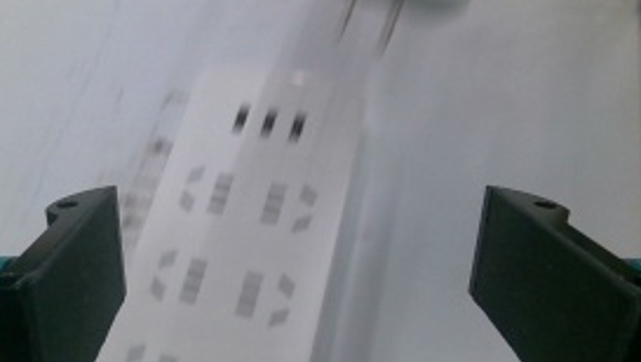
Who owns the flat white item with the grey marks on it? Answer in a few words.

I can't tell from the photo.

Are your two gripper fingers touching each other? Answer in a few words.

No, they're apart.

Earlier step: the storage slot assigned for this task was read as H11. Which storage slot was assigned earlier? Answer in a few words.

Slot H11

Depth of the point at (226, 320) from the viewer? No need to be exact. Tell me briefly.

Around 20 cm.

what is distance of the spot at (301, 12) to the camera
No need to be exact. Tell me briefly.

Close to 31 cm.

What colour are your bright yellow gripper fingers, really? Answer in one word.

Black

